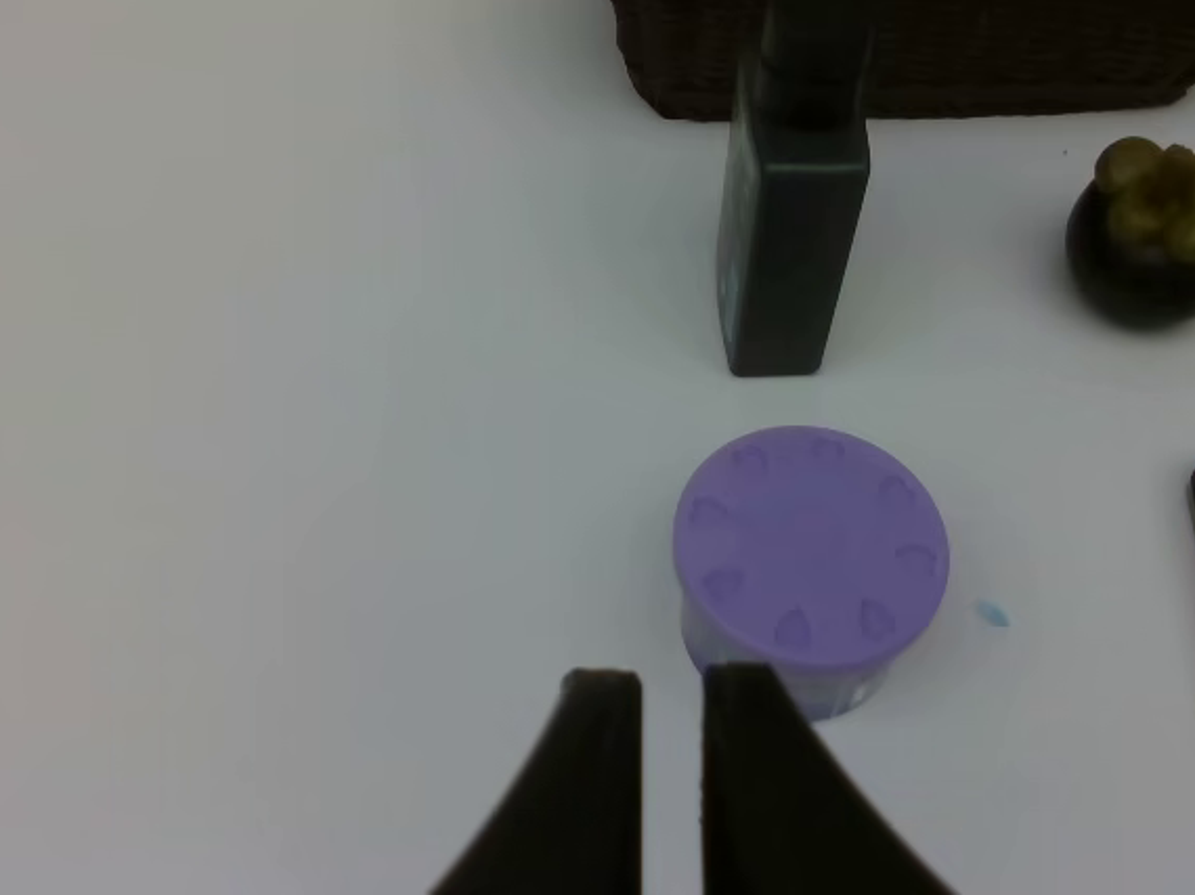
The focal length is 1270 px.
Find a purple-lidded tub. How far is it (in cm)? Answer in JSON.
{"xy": [810, 543], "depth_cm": 35.1}
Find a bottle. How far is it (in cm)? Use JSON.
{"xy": [797, 172], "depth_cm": 36.8}
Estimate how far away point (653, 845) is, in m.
0.354
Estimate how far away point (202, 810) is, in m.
0.355
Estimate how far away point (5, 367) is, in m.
0.443
